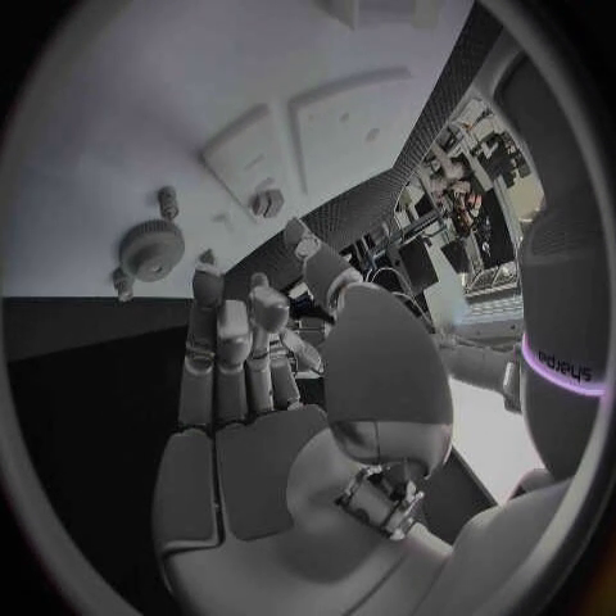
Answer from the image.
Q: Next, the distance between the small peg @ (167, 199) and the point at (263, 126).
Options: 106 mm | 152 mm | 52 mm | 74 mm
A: 74 mm
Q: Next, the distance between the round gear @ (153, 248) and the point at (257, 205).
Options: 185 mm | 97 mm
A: 97 mm
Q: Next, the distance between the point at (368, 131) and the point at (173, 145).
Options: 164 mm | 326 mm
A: 164 mm
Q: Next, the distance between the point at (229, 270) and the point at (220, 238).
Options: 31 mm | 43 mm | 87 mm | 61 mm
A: 87 mm
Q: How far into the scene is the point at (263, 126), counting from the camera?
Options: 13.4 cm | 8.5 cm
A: 8.5 cm
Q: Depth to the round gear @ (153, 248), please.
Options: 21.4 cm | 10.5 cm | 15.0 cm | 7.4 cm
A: 10.5 cm
